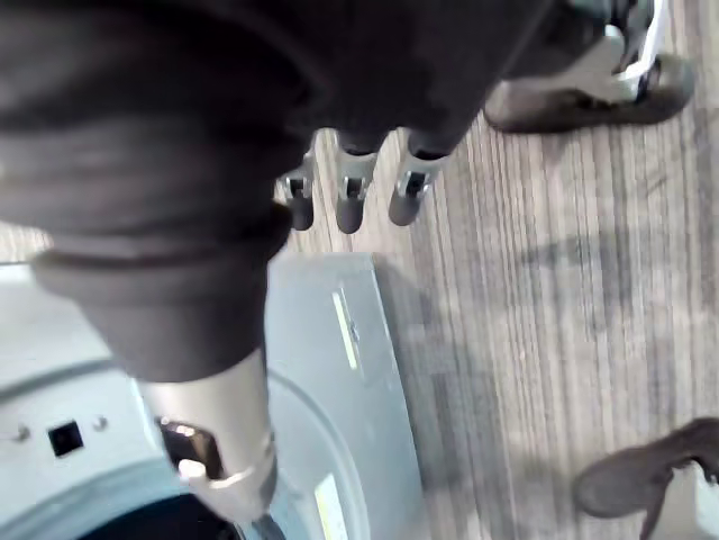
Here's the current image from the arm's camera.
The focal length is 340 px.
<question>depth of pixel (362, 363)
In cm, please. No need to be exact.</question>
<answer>about 45 cm</answer>
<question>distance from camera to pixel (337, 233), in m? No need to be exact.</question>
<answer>about 0.56 m</answer>
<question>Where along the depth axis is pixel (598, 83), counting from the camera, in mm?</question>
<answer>about 295 mm</answer>
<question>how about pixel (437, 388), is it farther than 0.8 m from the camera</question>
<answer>no</answer>
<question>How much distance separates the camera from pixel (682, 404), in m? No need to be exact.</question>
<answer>about 0.37 m</answer>
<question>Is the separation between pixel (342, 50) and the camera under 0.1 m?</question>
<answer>yes</answer>
